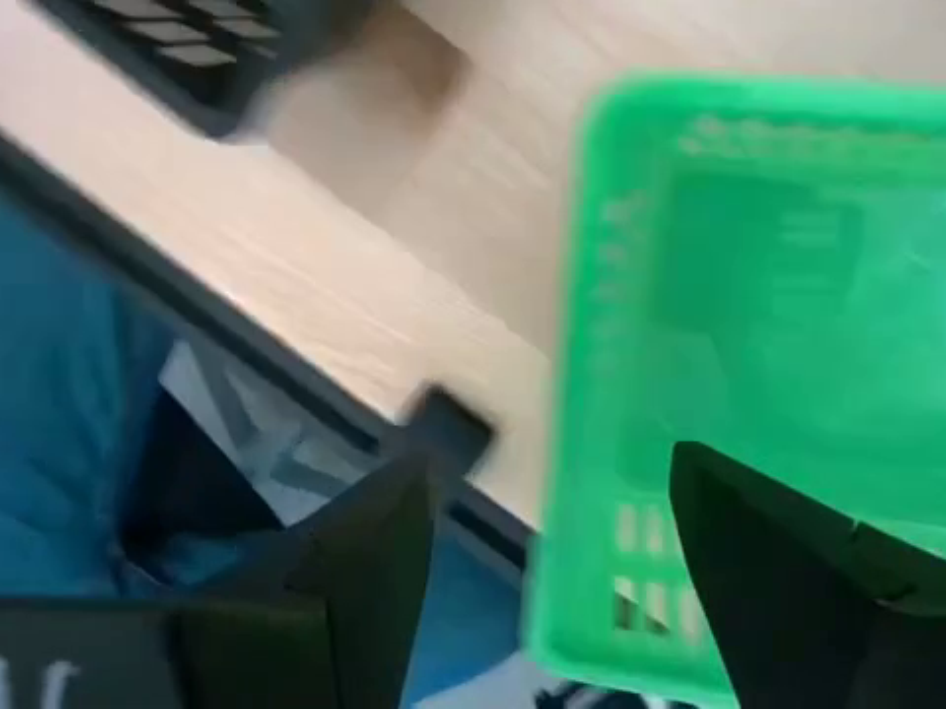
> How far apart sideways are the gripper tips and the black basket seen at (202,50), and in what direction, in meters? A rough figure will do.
Left: 0.07 meters.
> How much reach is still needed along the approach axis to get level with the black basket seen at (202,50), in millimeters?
About 38 millimeters.
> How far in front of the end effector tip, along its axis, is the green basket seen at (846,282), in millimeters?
About 53 millimeters.
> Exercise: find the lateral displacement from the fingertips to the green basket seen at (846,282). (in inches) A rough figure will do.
Right: 3 inches.
